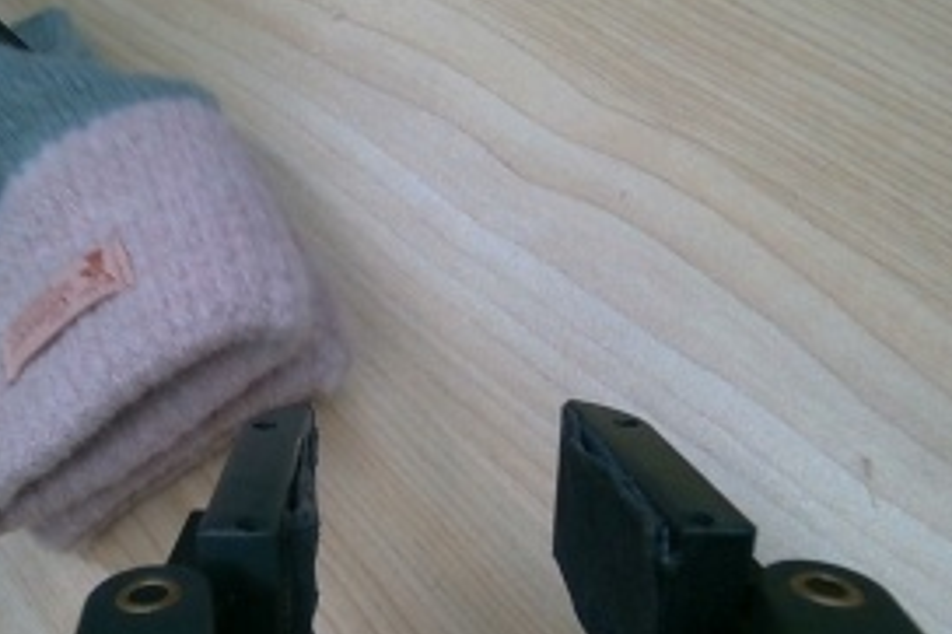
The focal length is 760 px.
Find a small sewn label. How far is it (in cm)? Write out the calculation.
Pixel: (92, 278)
Edge pixels: (5, 353), (126, 253)
Size in the image = √((126 - 5)² + (353 - 253)²) = 157 px
Real size ≈ 2.9 cm
Distance = focal length · real size / size in the image = 760 · 2.9 / 157 = 14.0 cm
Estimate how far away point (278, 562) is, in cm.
7.1
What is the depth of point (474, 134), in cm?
18.5
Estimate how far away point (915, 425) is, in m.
0.149
